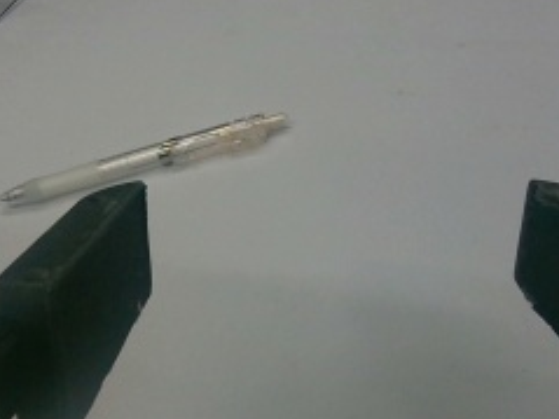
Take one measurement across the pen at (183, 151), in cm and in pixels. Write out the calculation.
Actual span: about 14.3 cm
Edges: (6, 202), (285, 122)
Span in the image = sqrt((285 - 6)^2 + (202 - 122)^2) = 290 px
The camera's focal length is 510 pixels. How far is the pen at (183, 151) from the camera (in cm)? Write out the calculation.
Distance from the camera = focal length * actual span / span in the image = 510 * 14.3 / 290 = 25.1 cm
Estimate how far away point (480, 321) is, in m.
0.179
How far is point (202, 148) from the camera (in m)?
0.251
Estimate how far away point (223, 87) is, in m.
0.293
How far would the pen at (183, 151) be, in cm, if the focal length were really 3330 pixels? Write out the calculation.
Distance from the camera = focal length * actual span / span in the image = 3330 * 14.3 / 290 = 164.2 cm
